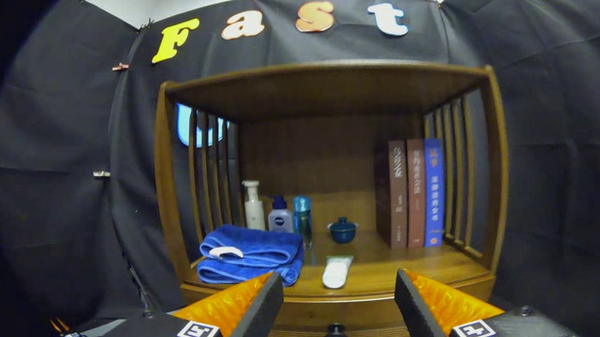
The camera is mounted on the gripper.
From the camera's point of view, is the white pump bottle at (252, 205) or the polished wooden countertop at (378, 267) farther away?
The white pump bottle.
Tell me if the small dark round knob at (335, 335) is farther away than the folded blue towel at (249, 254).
No.
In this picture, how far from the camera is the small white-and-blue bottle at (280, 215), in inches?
22.2 inches.
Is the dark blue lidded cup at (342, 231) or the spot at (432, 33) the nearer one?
The dark blue lidded cup at (342, 231).
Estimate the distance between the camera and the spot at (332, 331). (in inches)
11.2 inches.
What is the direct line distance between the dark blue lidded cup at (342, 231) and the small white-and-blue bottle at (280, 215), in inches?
5.9 inches.
